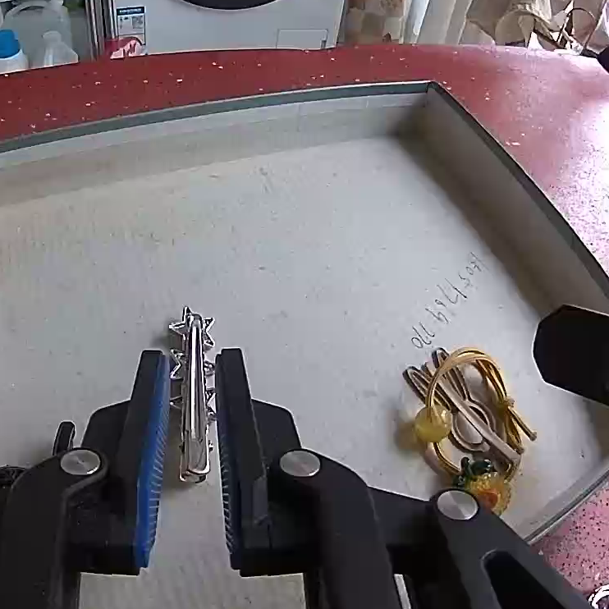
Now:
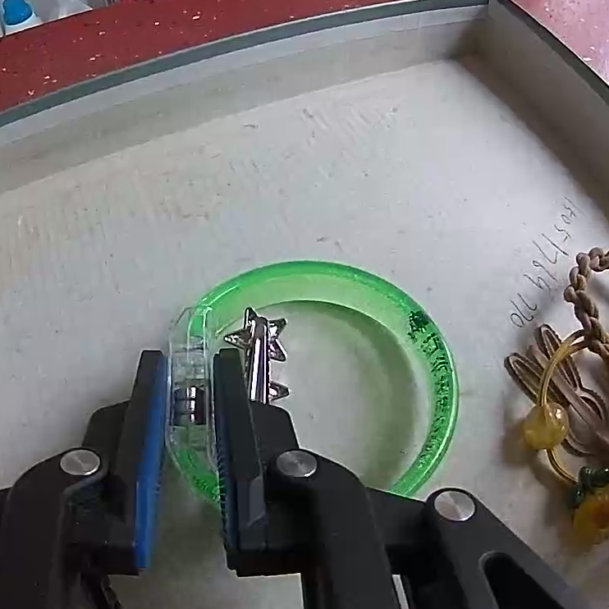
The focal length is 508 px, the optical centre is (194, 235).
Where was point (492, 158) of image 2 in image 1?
[412, 219]
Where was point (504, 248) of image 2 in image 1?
[412, 288]
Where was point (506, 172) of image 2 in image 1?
[422, 230]
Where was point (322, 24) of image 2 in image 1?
[286, 99]
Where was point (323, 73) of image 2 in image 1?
[279, 139]
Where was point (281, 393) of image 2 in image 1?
hidden
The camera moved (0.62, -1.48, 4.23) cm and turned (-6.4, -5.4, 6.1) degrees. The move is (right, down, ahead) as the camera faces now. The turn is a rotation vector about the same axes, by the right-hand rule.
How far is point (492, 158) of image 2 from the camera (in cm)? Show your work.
In image 1: (412, 219)
Lens distortion: too large to triangulate
Depth by eye ≈ 17.2 cm
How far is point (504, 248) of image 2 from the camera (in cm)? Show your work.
In image 1: (412, 288)
Lens distortion: too large to triangulate
Depth by eye ≈ 15.0 cm
